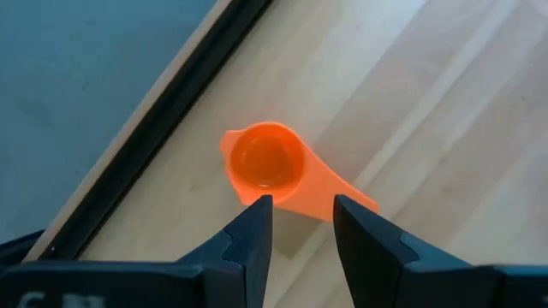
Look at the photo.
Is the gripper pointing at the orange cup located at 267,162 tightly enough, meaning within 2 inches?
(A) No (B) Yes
B
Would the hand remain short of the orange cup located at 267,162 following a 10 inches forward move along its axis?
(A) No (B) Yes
A
